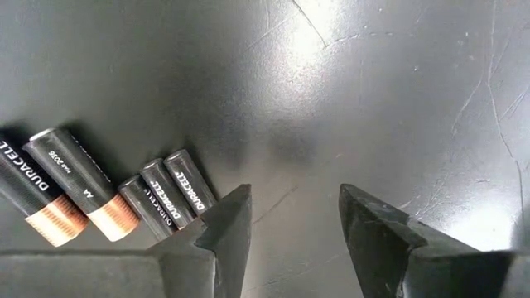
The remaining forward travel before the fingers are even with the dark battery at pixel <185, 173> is 0.7 cm.
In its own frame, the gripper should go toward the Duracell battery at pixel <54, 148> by 8.9 cm left and 2.2 cm up.
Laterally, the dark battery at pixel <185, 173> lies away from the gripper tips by 4.6 cm left.
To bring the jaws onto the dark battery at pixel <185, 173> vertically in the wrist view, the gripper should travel 0.7 cm up.
